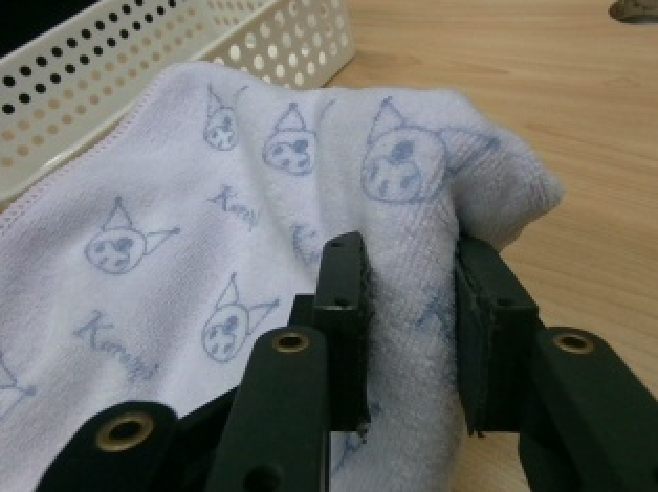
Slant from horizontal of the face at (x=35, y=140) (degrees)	83 degrees
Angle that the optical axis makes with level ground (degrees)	46 degrees
